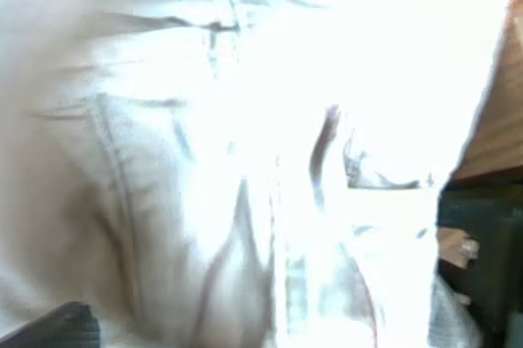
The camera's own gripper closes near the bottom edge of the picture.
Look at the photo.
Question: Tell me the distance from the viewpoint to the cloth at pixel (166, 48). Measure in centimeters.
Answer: Approximately 17.3 centimeters

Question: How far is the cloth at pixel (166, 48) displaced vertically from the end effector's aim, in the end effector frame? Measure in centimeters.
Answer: Up by 2.6 centimeters

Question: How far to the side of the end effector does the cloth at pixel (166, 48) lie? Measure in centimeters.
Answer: Left by 5.7 centimeters

